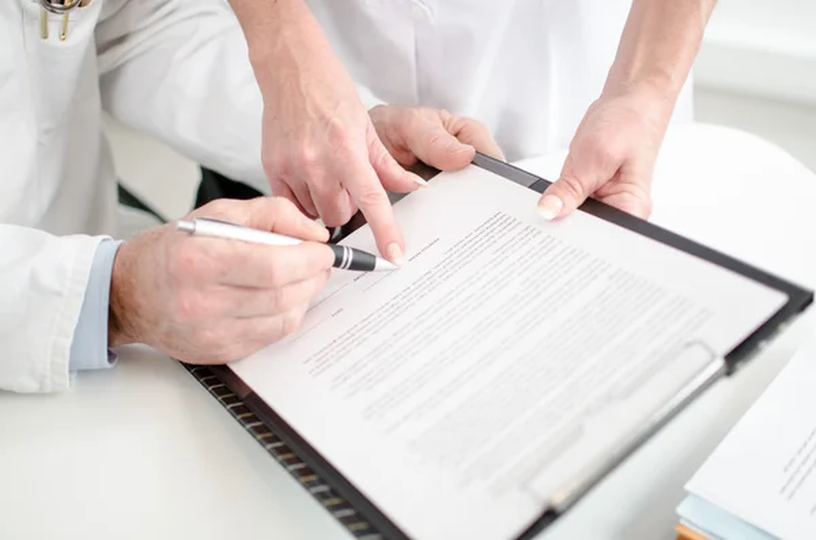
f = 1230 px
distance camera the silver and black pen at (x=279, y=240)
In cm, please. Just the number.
72.2

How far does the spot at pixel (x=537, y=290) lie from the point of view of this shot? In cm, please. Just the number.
70.8

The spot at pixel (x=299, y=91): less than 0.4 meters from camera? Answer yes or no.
No

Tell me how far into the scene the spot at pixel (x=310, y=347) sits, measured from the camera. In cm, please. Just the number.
72.9

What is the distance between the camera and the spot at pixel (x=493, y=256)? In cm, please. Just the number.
74.1

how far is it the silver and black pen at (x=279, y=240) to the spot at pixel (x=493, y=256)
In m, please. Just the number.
0.129

